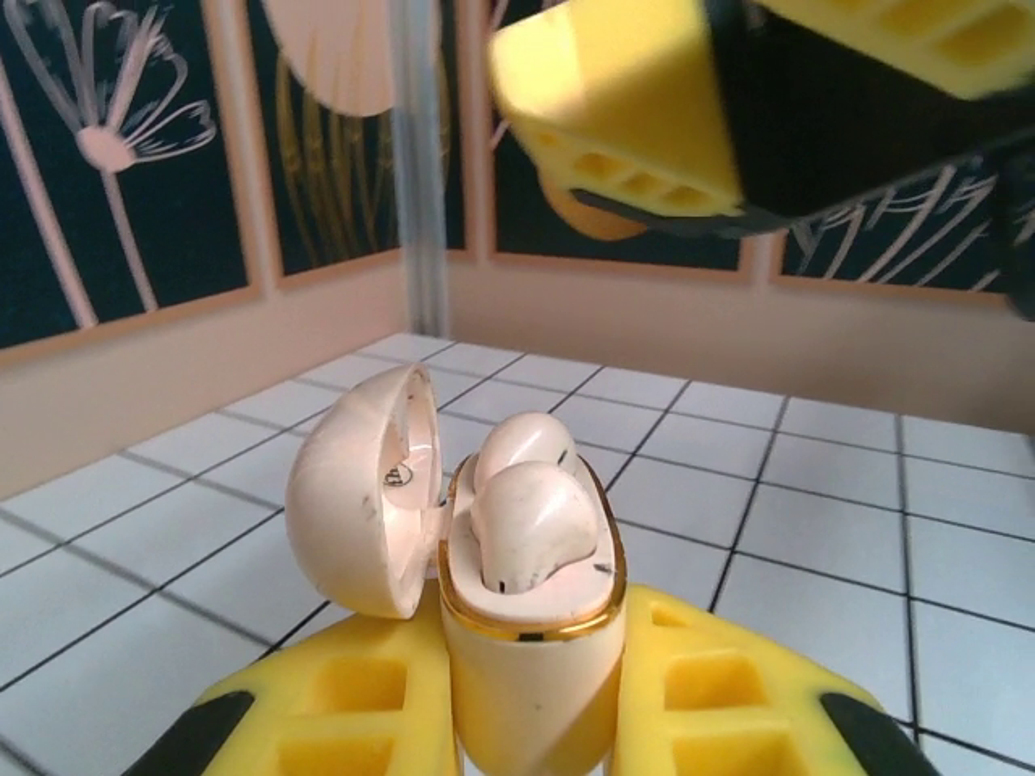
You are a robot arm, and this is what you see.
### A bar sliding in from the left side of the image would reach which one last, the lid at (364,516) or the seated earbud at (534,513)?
the seated earbud

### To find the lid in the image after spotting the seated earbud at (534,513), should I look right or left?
left

